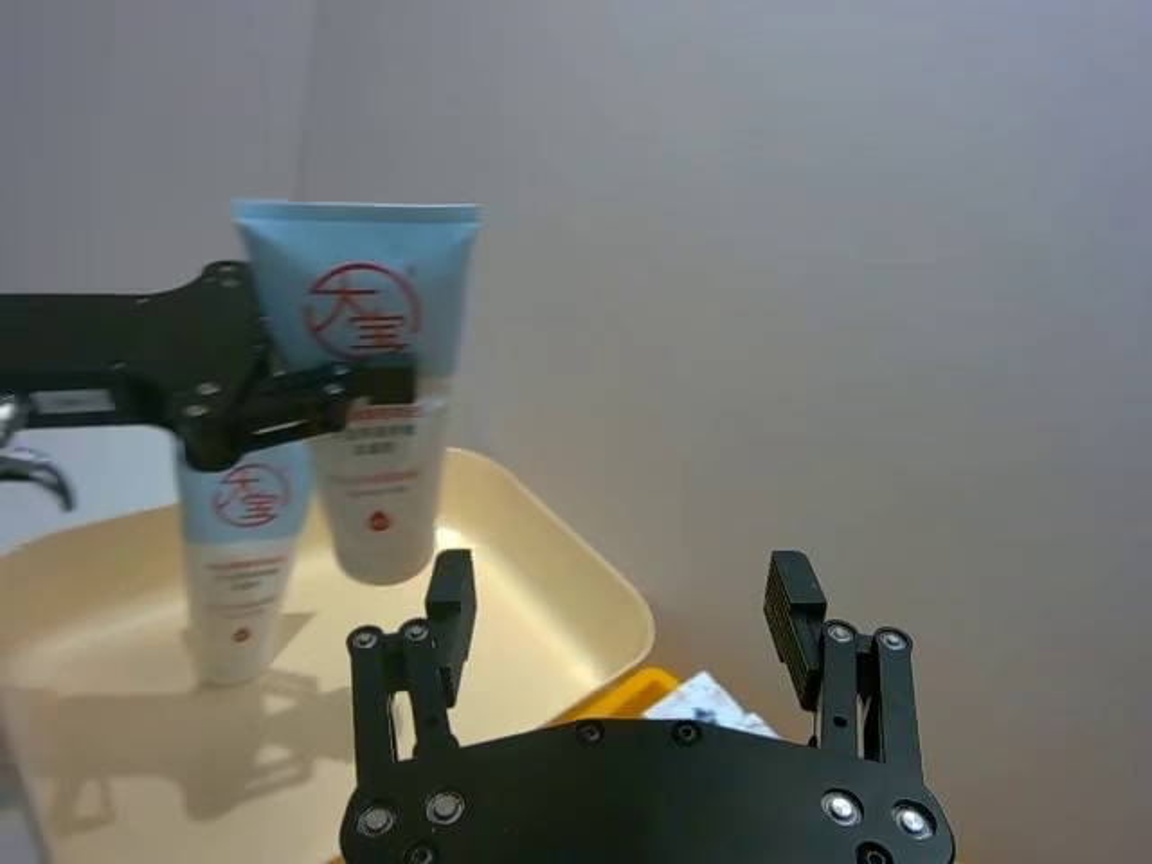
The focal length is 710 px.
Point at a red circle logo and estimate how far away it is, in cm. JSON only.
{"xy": [362, 314], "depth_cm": 23.9}
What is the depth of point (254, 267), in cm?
23.4
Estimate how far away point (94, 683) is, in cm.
41.4
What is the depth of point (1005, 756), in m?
0.357
